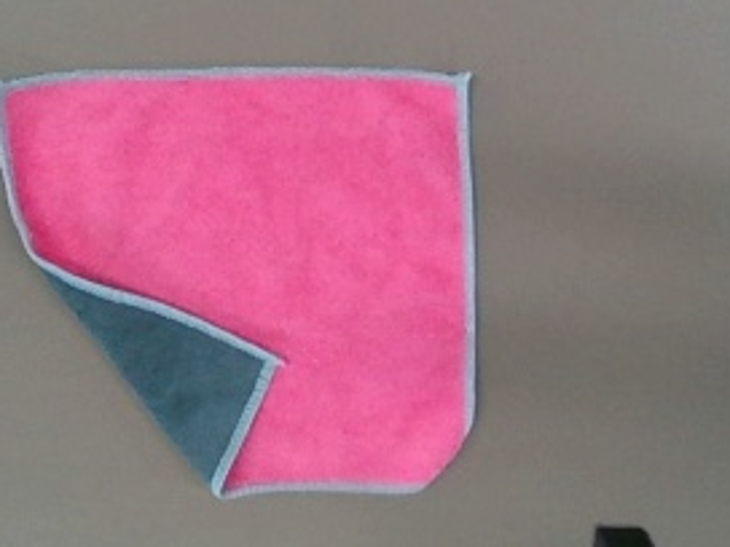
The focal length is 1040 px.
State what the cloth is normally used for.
It is normally used for wiping and cleaning surfaces.
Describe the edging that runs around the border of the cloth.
pale grey stitched trim
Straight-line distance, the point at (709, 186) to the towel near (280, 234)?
Straight line: 0.225 meters.
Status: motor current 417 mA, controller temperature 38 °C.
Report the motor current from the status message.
417 mA
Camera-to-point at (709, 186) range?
Roughly 0.538 meters.
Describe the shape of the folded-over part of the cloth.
The folded-over part is roughly triangular.
